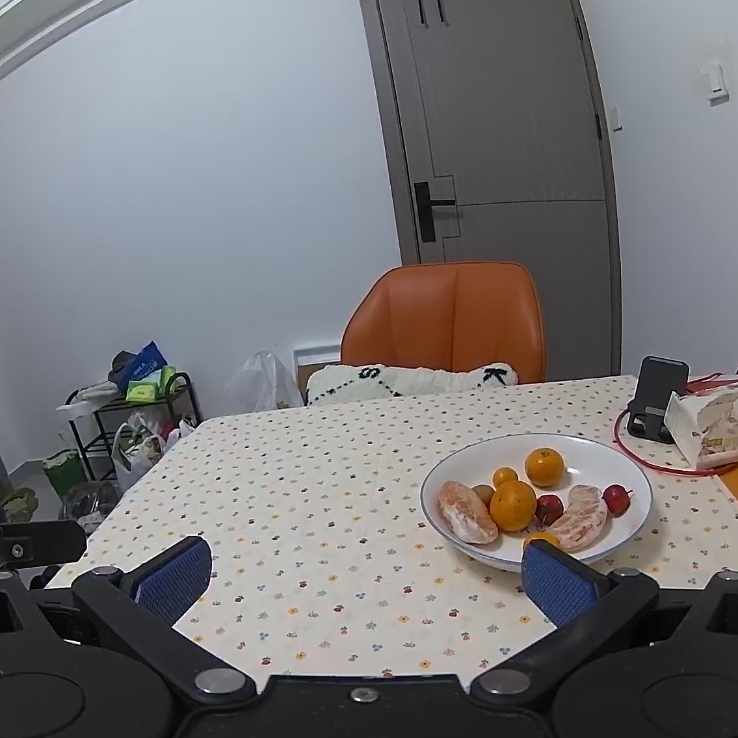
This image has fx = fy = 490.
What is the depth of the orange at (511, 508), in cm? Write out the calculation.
Physical size ≈ 4.5 cm
Opposite edges: (502, 531), (523, 482)
Size in pixels = √((523 - 502)² + (531 - 482)²) = 53 px
Distance from the camera = focal length · physical size / size in pixels = 490 · 4.5 / 53 = 41.6 cm
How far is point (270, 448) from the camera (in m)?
0.65
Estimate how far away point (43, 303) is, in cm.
203.0
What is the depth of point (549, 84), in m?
1.45
